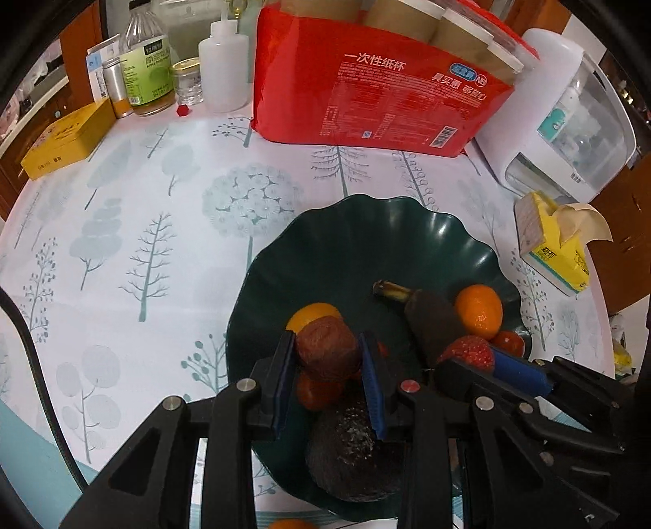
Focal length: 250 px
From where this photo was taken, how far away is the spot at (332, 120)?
approx. 21.2 centimeters

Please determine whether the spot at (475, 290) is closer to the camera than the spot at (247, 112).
yep

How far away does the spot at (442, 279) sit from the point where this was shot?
approx. 19.3 centimeters

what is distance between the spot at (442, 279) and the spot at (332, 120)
approx. 18.1 centimeters

